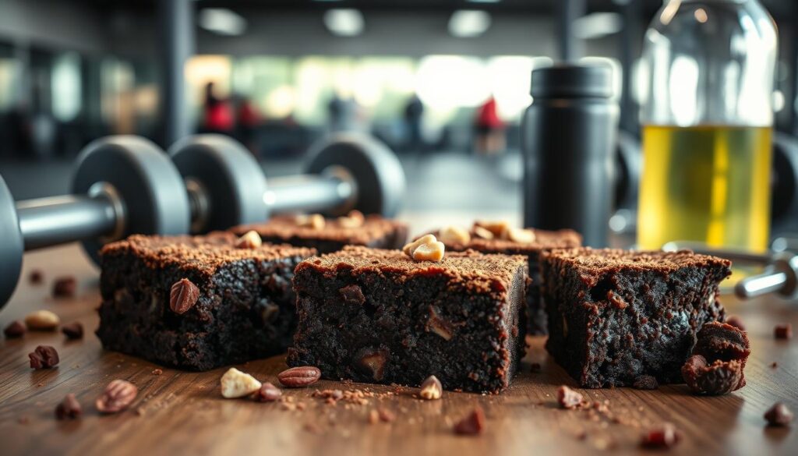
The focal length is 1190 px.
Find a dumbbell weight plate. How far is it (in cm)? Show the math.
Pixel: (134, 187)
Opposite edges: (88, 145), (187, 231)
Apparent size = √((187 − 88)² + (231 − 145)²) = 131 px
True size ≈ 10.4 cm
Distance = focal length × true size ÷ apparent size = 1190 × 10.4 ÷ 131 = 94.5 cm
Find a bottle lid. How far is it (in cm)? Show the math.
Pixel: (572, 82)
Opposite edges: (531, 83), (611, 80)
Apparent size = √((611 − 531)² + (83 − 80)²) = 80 px
True size ≈ 6.5 cm
Distance = focal length × true size ÷ apparent size = 1190 × 6.5 ÷ 80 = 96.7 cm
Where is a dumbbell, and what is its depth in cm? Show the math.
Pixel: (310, 191)
Opposite edges: (186, 183), (403, 178)
Apparent size = √((403 − 186)² + (183 − 178)²) = 217 px
True size ≈ 20.3 cm
Distance = focal length × true size ÷ apparent size = 1190 × 20.3 ÷ 217 = 111.3 cm
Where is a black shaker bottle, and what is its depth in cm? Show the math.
Pixel: (570, 151)
Opposite edges: (570, 65), (585, 243)
Apparent size = √((585 − 570)² + (243 − 65)²) = 179 px
True size ≈ 14.8 cm
Distance = focal length × true size ÷ apparent size = 1190 × 14.8 ÷ 179 = 98.4 cm
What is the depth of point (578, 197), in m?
0.975
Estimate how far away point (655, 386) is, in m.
0.746
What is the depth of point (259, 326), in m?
0.808
